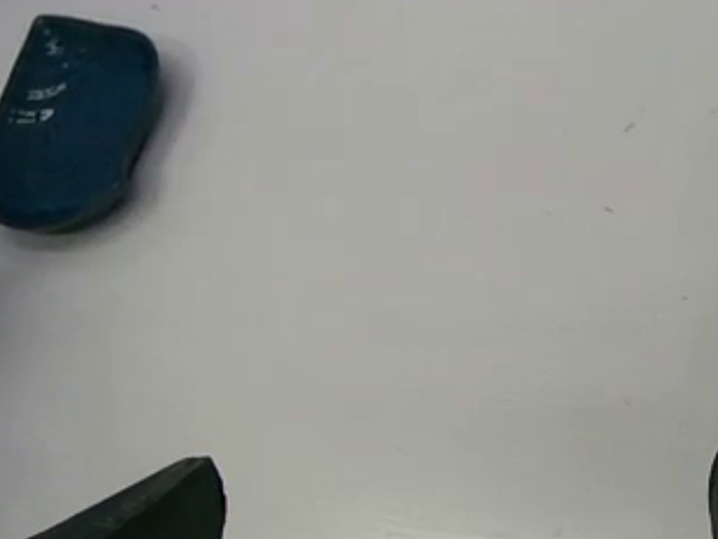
- What is the depth value of point (633, 121)?
Options: 48 centimeters | 78 centimeters | 209 centimeters | 128 centimeters
- 48 centimeters
- What is the depth value of point (233, 266)?
Options: 37 centimeters | 87 centimeters | 57 centimeters | 134 centimeters
- 57 centimeters
- What is the depth value of point (261, 203)?
Options: 59 centimeters | 31 centimeters
- 59 centimeters
- What is the depth value of point (68, 42)?
Options: 37 centimeters | 72 centimeters
- 72 centimeters
- What is the depth value of point (221, 356)?
Options: 54 centimeters | 35 centimeters | 83 centimeters | 128 centimeters
- 54 centimeters
